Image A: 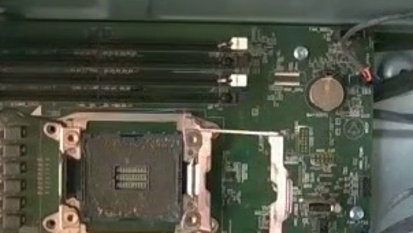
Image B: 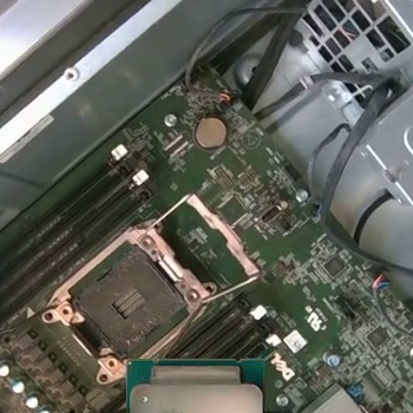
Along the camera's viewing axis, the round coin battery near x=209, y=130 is 0.305 m out.
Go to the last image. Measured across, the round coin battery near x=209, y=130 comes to 0.021 m.
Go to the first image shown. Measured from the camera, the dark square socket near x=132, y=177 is 0.319 m away.
